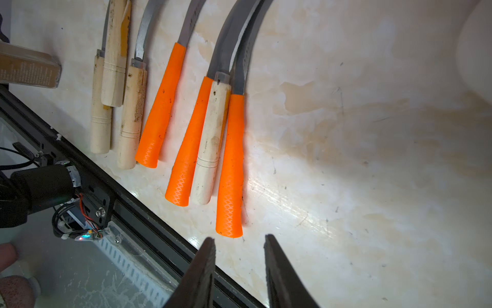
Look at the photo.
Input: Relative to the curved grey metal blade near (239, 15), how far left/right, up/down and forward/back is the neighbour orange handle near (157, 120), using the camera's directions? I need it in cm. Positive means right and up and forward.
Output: -10.2, -9.3, 4.0
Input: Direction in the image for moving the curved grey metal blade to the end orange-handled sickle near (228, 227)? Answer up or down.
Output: down
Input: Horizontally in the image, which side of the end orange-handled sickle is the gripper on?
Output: right
